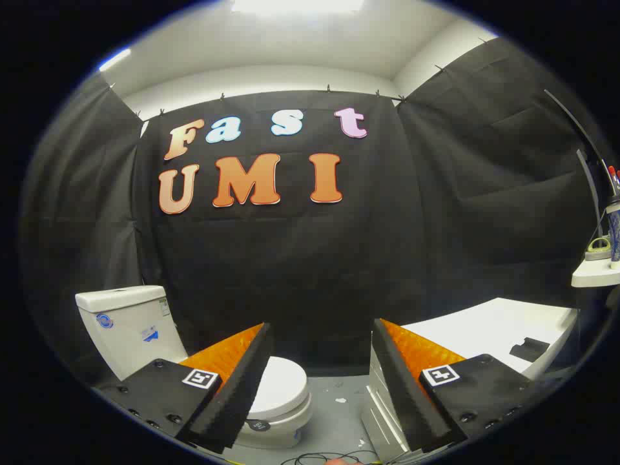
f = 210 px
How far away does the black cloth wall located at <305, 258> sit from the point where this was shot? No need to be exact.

113 centimetres

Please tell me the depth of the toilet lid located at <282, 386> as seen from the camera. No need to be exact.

47 centimetres

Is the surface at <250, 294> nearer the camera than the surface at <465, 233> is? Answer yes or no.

No

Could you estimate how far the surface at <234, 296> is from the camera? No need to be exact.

113 centimetres

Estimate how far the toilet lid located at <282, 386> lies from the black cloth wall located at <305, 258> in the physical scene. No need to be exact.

76 centimetres

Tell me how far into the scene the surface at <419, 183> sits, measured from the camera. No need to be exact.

113 centimetres

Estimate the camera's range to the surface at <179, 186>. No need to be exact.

117 centimetres

